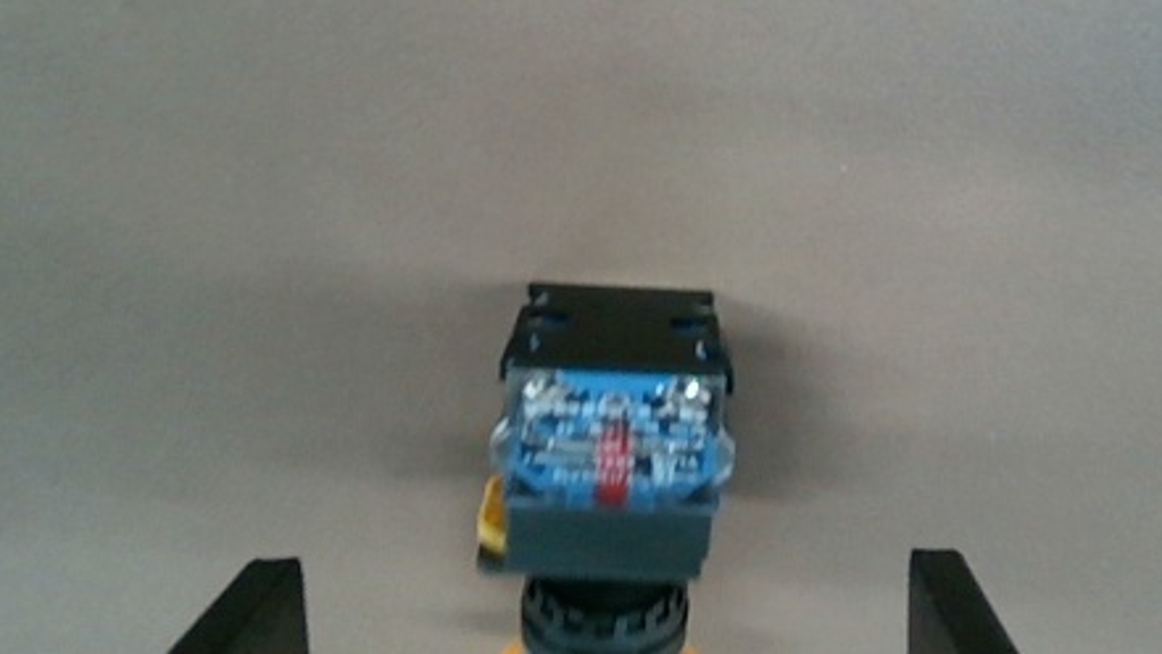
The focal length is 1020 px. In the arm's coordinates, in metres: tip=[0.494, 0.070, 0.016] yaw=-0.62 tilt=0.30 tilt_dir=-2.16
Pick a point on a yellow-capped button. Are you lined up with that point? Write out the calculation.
Yellow-capped button: at (612, 457)
Where the gripper would land: (613, 575)
Error right in the picture ≈ 0.000 m
Error up in the picture ≈ 0.024 m
Picture right, in the arm's axes = (cos(yaw), sin(yaw)) = (cos(-0.62), sin(-0.62)) = (0.814, -0.581)
Picture up, in the arm's axes = (-sin(yaw), cos(yaw)) = (0.581, 0.814)
Move = error right * picture right + error up * picture up = 0.000 * (0.814, -0.581) + 0.024 * (0.581, 0.814) = (0.014, 0.020) m
Target = tip + move = (0.494, 0.070) + (0.014, 0.020) = (0.508, 0.090) m
Length of the move = sqrt(0.014^2 + 0.020^2) = 0.024 m
Lined up (within 0.02 m)? 0.024 >= 0.02, so no
